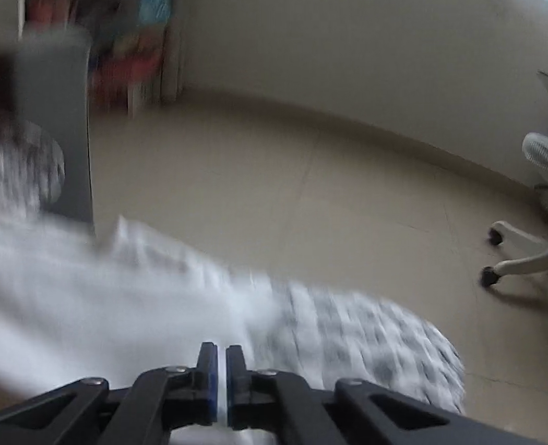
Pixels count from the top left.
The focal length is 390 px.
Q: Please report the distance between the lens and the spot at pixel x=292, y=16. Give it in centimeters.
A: 164.3cm.
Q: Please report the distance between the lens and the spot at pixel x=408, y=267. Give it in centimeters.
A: 103.9cm.
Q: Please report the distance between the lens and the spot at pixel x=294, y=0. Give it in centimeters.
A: 160.1cm.
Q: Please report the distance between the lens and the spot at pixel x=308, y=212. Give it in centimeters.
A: 113.5cm.
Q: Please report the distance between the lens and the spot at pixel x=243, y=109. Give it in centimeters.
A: 174.1cm.
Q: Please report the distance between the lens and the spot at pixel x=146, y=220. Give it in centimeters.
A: 93.9cm.
